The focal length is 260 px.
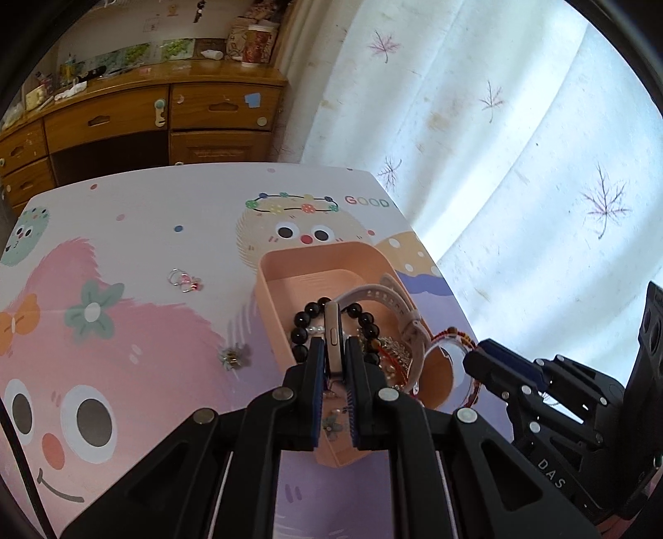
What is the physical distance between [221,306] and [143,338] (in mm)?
81

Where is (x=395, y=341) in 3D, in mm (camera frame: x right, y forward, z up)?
(64, 241, -60)

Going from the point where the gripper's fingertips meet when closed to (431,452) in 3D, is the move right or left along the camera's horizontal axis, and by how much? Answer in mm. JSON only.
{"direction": "right", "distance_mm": 26}

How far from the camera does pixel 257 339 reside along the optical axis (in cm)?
21.4

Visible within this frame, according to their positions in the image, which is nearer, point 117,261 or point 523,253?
point 117,261

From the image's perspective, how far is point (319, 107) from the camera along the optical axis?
0.419m

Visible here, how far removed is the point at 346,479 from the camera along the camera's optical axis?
6.41 inches

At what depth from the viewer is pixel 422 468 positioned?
0.046 meters

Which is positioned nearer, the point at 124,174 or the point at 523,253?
the point at 523,253

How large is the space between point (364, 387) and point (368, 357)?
125 mm

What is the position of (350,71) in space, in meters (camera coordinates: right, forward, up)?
(0.037, 0.343, 0.374)

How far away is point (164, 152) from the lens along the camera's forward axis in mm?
612

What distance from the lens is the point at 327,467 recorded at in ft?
0.547

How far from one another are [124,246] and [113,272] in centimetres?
3.6

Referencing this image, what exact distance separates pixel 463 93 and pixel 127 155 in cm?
89.5

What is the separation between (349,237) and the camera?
331 millimetres

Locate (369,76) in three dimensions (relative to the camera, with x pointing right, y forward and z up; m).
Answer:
(0.072, 0.351, 0.373)

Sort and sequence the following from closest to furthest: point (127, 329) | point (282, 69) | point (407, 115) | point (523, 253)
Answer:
point (127, 329) → point (523, 253) → point (407, 115) → point (282, 69)

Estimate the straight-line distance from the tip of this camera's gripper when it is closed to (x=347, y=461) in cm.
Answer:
8.1

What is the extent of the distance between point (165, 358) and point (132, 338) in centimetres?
3.9

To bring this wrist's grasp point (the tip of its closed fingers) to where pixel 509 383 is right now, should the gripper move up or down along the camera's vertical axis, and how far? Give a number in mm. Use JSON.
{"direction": "down", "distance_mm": 22}

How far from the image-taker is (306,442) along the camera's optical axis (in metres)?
0.063

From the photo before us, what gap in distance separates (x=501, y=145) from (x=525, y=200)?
13.4 cm

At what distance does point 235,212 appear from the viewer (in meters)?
0.293

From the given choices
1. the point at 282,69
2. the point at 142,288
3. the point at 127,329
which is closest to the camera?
the point at 127,329

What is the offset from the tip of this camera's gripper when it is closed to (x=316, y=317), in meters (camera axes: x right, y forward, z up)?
(-0.013, 0.104, 0.001)

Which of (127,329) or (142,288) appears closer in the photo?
(127,329)
